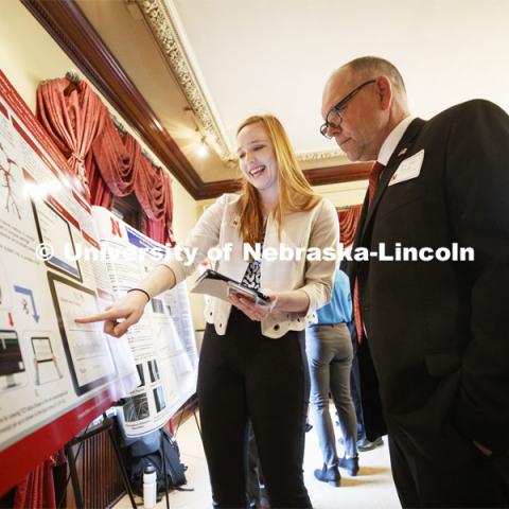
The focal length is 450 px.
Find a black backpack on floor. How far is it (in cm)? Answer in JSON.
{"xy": [154, 458], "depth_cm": 258.1}
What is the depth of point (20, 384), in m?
1.023
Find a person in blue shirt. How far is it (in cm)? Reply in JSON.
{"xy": [333, 381], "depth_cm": 277.7}
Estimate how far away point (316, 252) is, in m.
1.493
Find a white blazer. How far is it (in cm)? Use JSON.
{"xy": [270, 270], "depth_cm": 146.3}
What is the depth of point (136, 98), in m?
3.552
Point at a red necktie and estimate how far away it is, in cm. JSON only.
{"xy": [355, 286], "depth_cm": 139.8}
